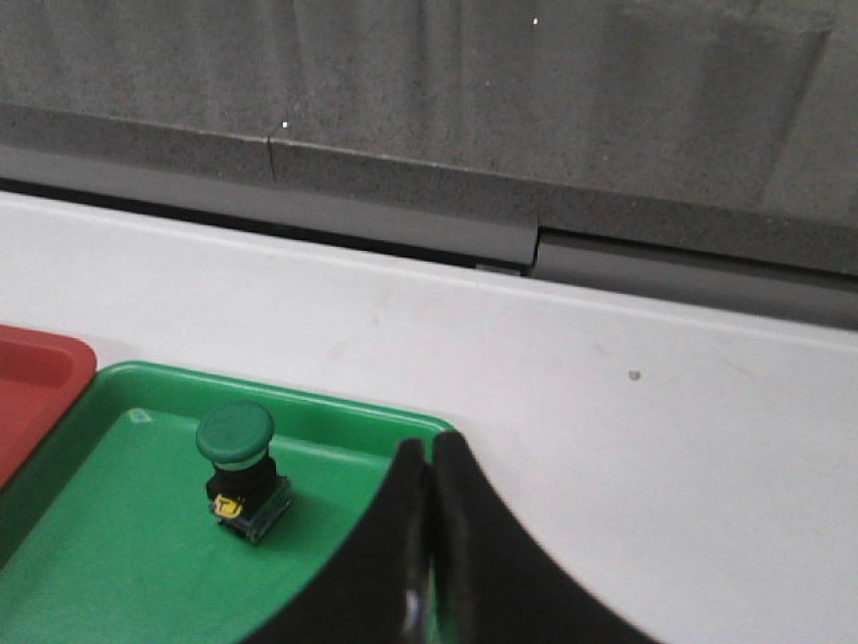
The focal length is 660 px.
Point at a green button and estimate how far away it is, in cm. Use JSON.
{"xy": [233, 436], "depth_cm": 32.9}
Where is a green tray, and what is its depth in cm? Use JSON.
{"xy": [117, 556], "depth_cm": 36.0}
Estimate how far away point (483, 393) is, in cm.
46.2
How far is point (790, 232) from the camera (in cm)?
47.7
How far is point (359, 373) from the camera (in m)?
0.472
